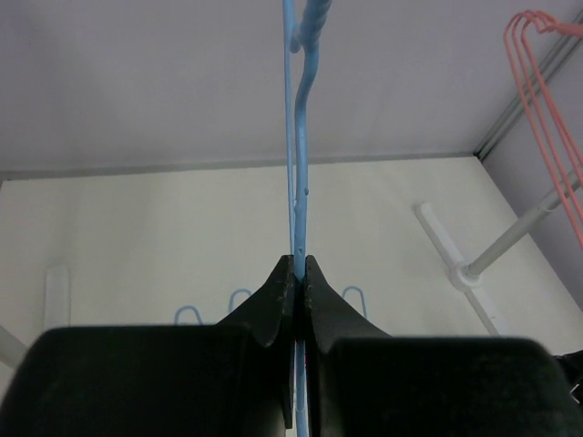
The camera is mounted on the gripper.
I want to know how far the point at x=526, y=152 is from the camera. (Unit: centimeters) Estimated at 86.9 cm.
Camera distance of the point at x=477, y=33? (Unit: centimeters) Around 69.5 cm.
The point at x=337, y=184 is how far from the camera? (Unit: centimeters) Approximately 82.4 cm.
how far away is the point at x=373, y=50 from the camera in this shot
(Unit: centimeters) 67.4 cm or so.
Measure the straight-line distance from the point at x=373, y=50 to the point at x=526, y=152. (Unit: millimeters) Looks like 491 mm.
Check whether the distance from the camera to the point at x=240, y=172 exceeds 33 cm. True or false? true
